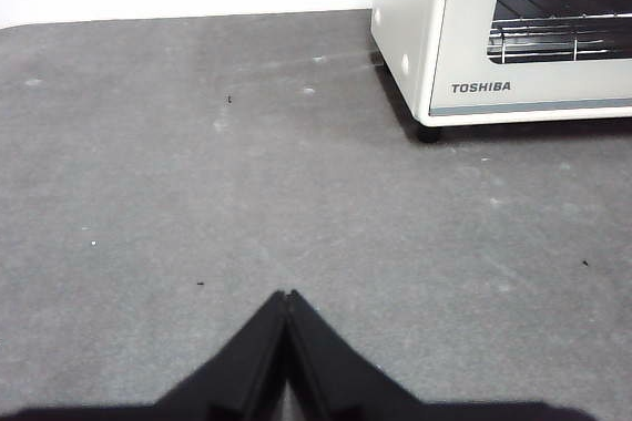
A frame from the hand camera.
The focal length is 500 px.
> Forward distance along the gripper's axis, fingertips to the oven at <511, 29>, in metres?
0.245 metres.
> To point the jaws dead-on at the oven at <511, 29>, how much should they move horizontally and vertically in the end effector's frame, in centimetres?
14.7 centimetres to the right and 6.3 centimetres up.
